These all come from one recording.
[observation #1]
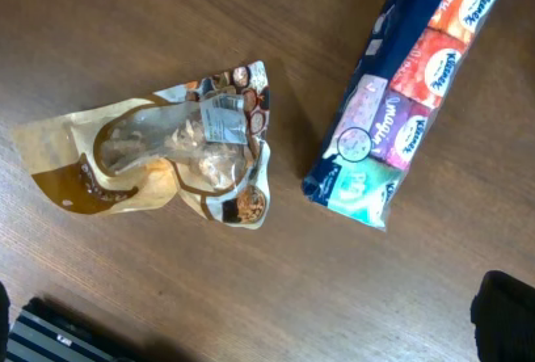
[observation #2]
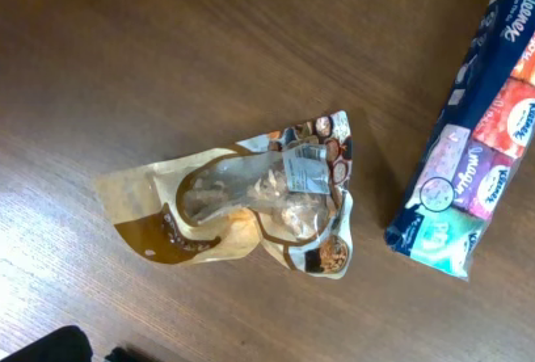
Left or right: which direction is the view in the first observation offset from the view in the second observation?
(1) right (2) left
1
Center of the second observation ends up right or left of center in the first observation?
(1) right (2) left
2
